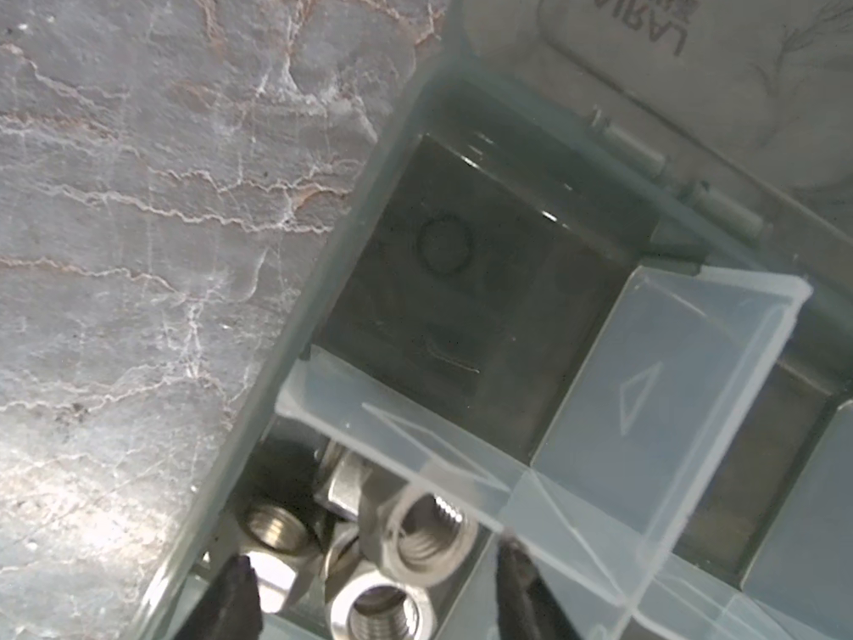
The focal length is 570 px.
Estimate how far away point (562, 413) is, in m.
0.154
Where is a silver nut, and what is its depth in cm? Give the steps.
Position in the image: (416, 534)
Edge pixels: (360, 505), (460, 564)
Apparent span = √((460 - 360)² + (564 - 505)²) = 116 px
True span ≈ 2.7 cm
Distance = focal length · true span / apparent span = 570 · 2.7 / 116 = 13.3 cm
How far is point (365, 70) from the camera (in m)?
0.149
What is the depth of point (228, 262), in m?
0.149
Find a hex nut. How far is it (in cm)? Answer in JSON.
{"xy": [275, 538], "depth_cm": 13.9}
